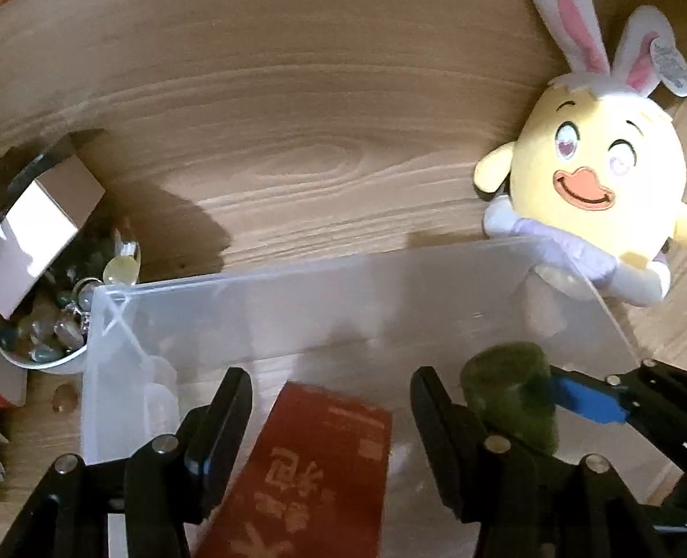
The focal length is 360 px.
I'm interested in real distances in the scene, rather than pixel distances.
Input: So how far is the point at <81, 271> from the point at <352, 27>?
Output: 0.21 m.
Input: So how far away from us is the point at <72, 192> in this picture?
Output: 0.13 m.
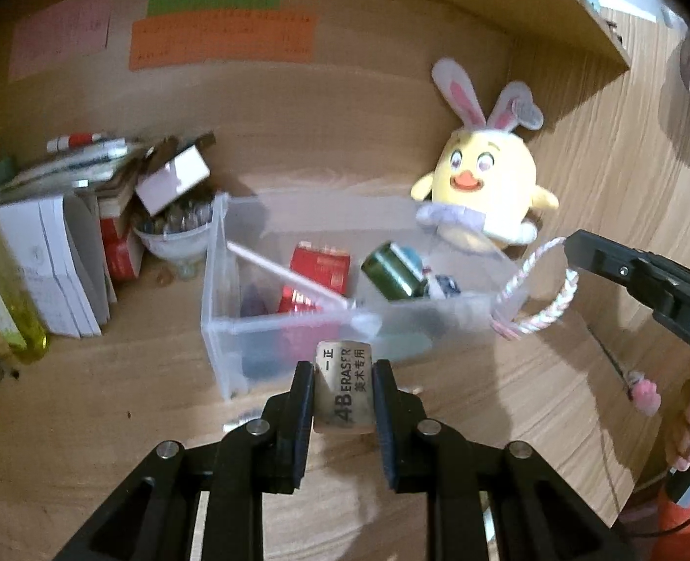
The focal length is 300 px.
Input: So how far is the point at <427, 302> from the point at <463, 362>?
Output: 0.10 m.
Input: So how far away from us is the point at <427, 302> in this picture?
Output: 0.19 m.
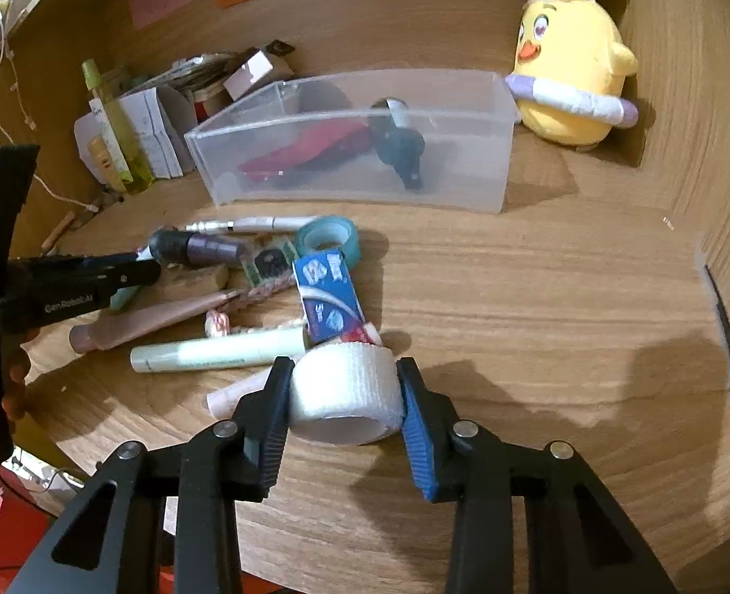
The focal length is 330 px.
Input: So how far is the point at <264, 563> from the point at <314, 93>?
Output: 0.40 m.
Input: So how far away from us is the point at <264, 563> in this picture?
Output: 0.09 m.
